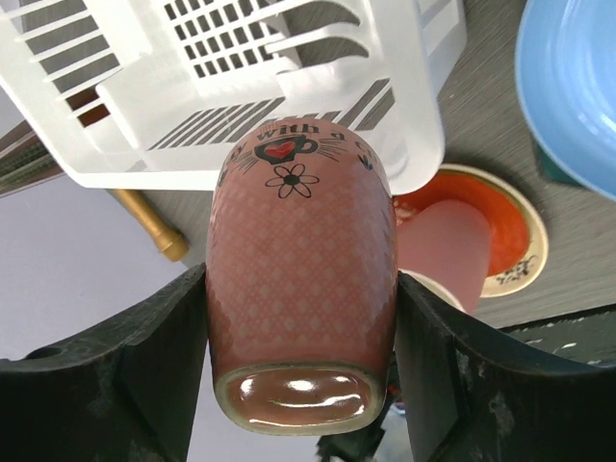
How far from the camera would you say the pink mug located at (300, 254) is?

10.7 centimeters

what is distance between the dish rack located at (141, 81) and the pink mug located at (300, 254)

38.7 centimeters

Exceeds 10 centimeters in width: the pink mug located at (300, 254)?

No

